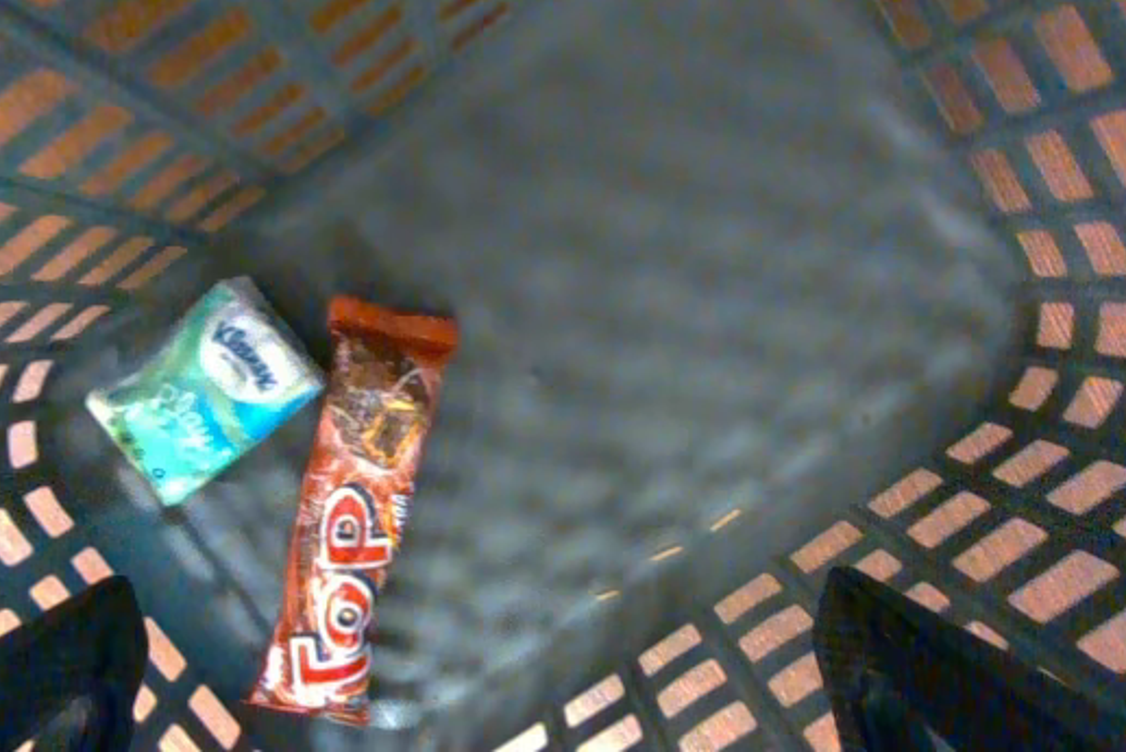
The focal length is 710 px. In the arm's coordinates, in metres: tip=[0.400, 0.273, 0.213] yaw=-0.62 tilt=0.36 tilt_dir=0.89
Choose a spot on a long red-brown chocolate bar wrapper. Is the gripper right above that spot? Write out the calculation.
Long red-brown chocolate bar wrapper: pixel (393, 347)
Spot straight below the gripper: (472, 396)
Offset right in the picture ≈ -0.031 m
Offset up in the picture ≈ 0.021 m
Picture right, in the arm's axes = (cos(yaw), sin(yaw)) = (cos(-0.62), sin(-0.62)) = (0.814, -0.581)
Picture up, in the arm's axes = (-sin(yaw), cos(yaw)) = (0.581, 0.814)
Move = offset right · picture right + offset up · picture up = -0.031 · (0.814, -0.581) + 0.021 · (0.581, 0.814) = (-0.013, 0.035) m
Target = tip + move = (0.400, 0.273) + (-0.013, 0.035) = (0.387, 0.308) m
Length of the move = √((-0.013)² + 0.035²) = 0.037 m
Lined up (within 0.02 m)? 0.037 ≥ 0.02, so no
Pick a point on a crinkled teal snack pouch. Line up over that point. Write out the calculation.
Crinkled teal snack pouch: pixel (229, 378)
Spot straight below the gripper: (472, 396)
Offset right in the picture ≈ -0.087 m
Offset up in the picture ≈ 0.010 m
Picture right, in the arm's axes = (cos(yaw), sin(yaw)) = (cos(-0.62), sin(-0.62)) = (0.814, -0.581)
Picture up, in the arm's axes = (-sin(yaw), cos(yaw)) = (0.581, 0.814)
Move = offset right · picture right + offset up · picture up = -0.087 · (0.814, -0.581) + 0.010 · (0.581, 0.814) = (-0.065, 0.059) m
Target = tip + move = (0.400, 0.273) + (-0.065, 0.059) = (0.335, 0.332) m
Length of the move = √((-0.065)² + 0.059²) = 0.088 m
Lined up before the move (within 0.02 m)? 0.088 ≥ 0.02, so no
